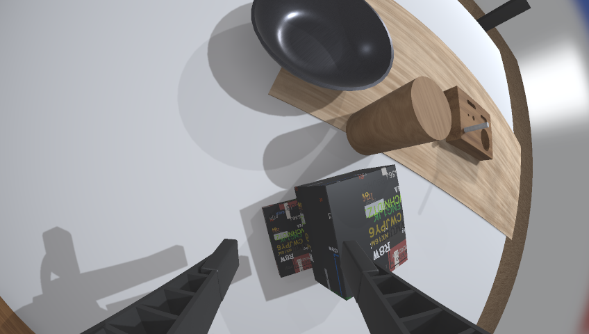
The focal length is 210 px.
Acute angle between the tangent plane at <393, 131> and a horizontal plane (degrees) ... 90
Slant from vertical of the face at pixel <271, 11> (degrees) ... 42
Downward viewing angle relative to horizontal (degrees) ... 74
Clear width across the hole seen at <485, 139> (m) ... 0.037
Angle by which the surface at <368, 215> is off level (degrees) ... 9
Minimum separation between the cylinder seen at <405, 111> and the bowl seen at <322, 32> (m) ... 0.012
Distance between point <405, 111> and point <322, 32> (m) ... 0.143
